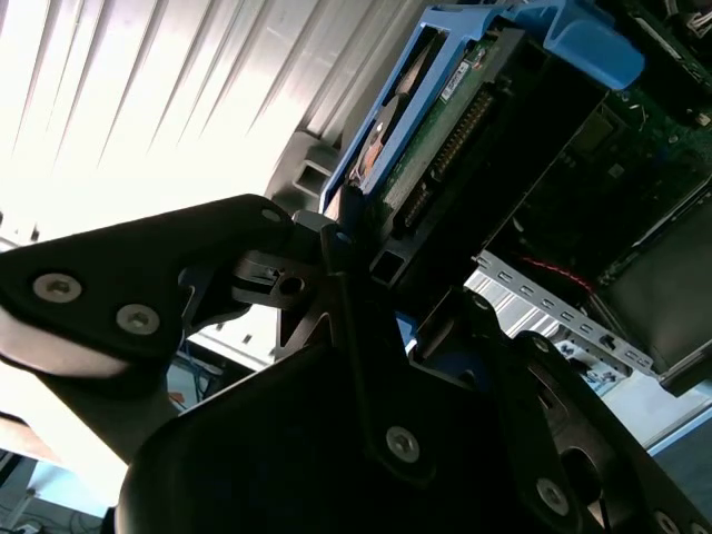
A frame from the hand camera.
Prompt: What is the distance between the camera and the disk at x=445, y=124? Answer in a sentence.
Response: I'd estimate 12.4cm.

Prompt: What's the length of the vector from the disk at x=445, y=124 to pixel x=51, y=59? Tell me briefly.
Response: Roughly 45.3cm in a straight line.

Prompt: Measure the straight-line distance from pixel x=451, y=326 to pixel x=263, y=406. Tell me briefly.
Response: About 6.6cm apart.

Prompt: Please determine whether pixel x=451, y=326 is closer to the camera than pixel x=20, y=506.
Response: yes

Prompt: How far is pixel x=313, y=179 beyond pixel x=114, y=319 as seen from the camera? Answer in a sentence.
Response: That's about 36.1cm.

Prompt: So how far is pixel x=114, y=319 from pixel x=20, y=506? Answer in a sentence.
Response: My estimate is 266.0cm.

